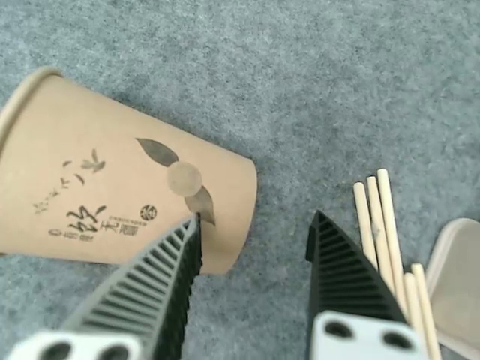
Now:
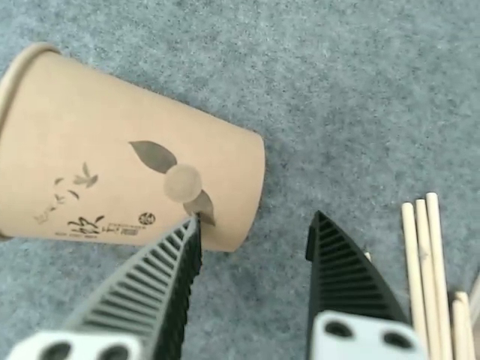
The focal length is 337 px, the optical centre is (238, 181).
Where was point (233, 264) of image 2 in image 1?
hidden
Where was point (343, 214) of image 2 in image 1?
[297, 199]
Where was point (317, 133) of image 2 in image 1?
[265, 120]
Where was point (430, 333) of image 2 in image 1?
hidden
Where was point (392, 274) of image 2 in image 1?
hidden
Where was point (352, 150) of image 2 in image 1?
[301, 134]
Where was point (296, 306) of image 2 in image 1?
[255, 294]
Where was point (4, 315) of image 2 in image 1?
out of view
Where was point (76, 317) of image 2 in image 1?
on the gripper
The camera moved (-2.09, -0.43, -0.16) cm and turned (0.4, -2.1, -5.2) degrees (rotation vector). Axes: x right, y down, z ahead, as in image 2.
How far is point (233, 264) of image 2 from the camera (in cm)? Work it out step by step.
Same point in image 1: hidden, so can't triangulate
Estimated depth: about 17.9 cm
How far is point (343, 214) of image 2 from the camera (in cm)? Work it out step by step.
Same point in image 1: (297, 199)
Lens distortion: small
Corrected for the turn = (297, 199) rotated by (-0.4, 2.1, 5.2) degrees = (308, 207)
Parallax in x = 308 - 343 = -35 px
Pixels from centre = 308 - 238 = 70 px
Depth = (focal length * move right - pixels from centre * move ahead) / parallax = (337 * (-2.09) - 70 * (-0.16)) / (-35) = (-704.33 - (-11.2)) / (-35) = -693.13 / (-35) = 19.8 cm
